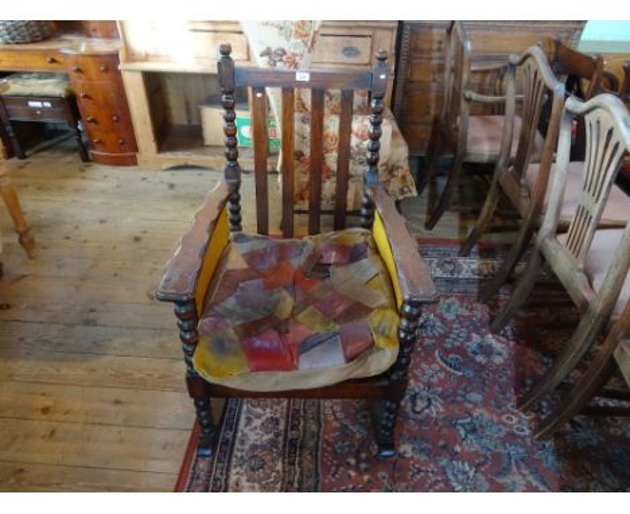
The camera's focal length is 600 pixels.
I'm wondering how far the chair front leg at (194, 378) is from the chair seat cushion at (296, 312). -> 1.0 ft
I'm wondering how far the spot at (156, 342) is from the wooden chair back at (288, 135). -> 2.9 ft
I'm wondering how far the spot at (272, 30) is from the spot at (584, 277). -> 5.0 ft
